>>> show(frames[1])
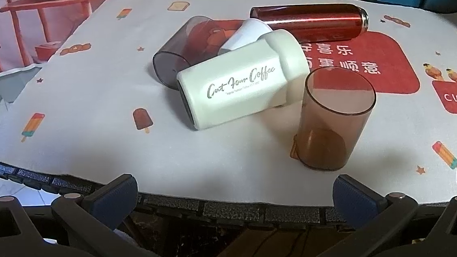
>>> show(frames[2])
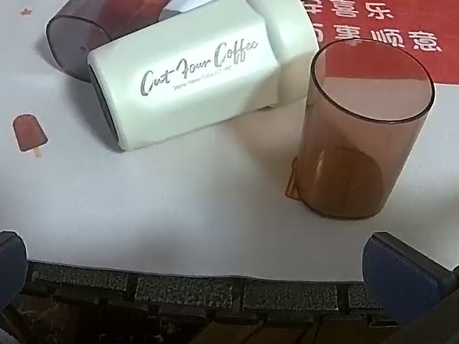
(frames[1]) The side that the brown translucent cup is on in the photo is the right.
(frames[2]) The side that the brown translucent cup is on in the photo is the right.
